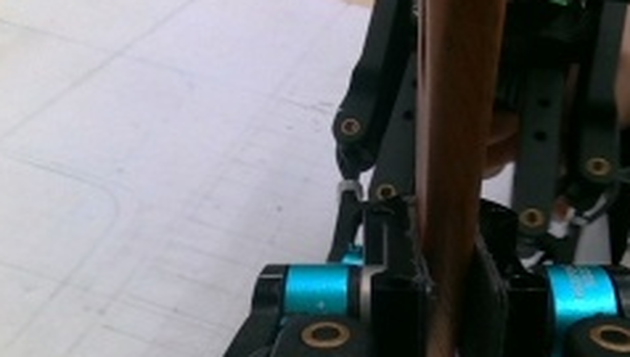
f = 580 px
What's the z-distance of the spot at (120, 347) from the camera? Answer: From the viewpoint of this photo, the spot at (120, 347) is 263 millimeters away.
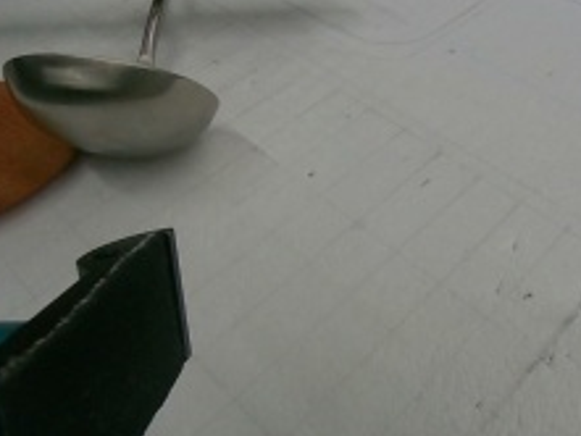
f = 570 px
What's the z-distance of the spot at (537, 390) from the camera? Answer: From the viewpoint of this photo, the spot at (537, 390) is 157 millimeters away.
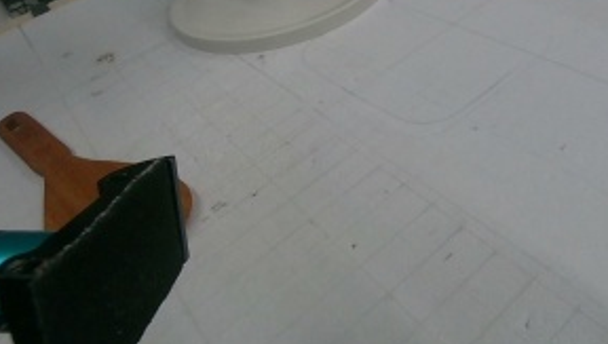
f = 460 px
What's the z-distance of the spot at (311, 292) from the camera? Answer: From the viewpoint of this photo, the spot at (311, 292) is 209 millimeters away.
